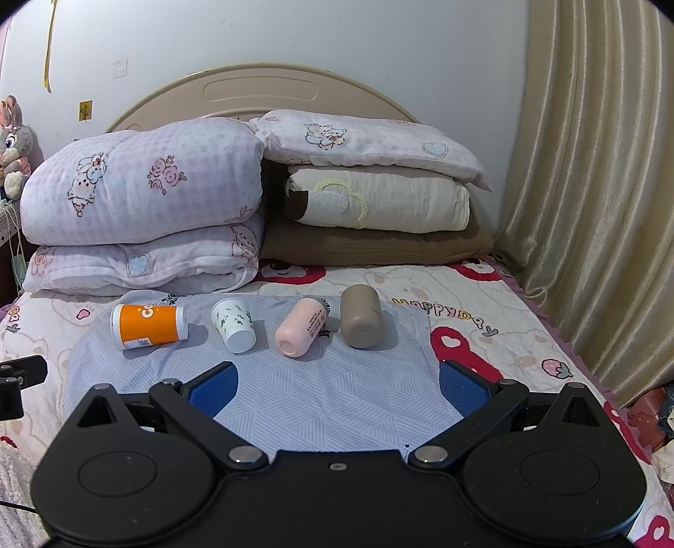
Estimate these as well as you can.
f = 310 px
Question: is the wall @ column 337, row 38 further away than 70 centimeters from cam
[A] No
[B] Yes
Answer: B

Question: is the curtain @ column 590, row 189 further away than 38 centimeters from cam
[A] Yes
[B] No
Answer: A

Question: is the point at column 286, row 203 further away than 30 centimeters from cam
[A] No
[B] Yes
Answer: B

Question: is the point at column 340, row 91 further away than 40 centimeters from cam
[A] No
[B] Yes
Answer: B

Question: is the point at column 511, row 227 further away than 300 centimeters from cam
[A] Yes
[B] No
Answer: B

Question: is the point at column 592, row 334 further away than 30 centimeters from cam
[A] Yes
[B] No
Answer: A

